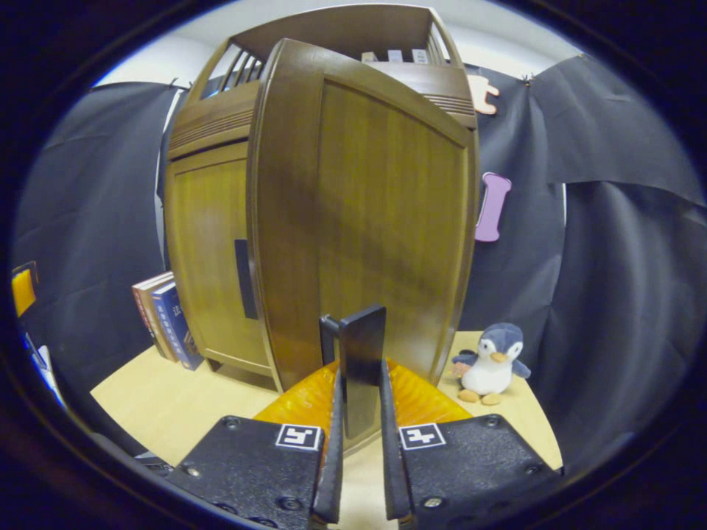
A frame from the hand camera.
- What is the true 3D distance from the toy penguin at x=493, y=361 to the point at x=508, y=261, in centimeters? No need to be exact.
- Straight line: 20 centimeters.
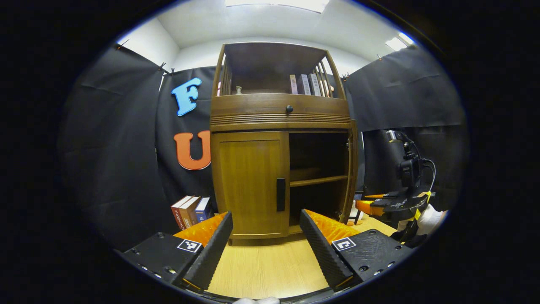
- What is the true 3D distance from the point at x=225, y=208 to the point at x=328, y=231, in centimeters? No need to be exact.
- Straight line: 45 centimeters.
